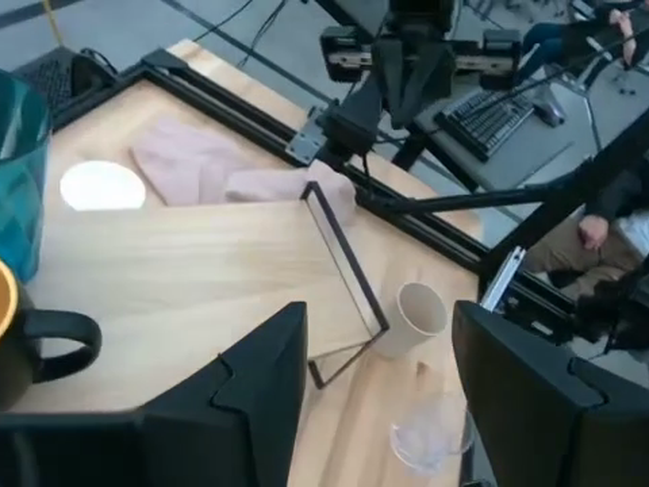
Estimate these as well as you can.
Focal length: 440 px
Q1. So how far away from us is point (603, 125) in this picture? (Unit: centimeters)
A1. 387.4 centimeters

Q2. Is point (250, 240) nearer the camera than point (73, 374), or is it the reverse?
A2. point (73, 374)

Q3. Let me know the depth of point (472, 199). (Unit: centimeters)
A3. 74.4 centimeters

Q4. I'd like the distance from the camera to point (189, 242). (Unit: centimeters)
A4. 44.8 centimeters

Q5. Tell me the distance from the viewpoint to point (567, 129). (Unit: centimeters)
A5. 130.9 centimeters

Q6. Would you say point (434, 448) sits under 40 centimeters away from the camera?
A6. no

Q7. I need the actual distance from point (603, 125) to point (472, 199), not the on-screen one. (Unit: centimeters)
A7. 401.1 centimeters

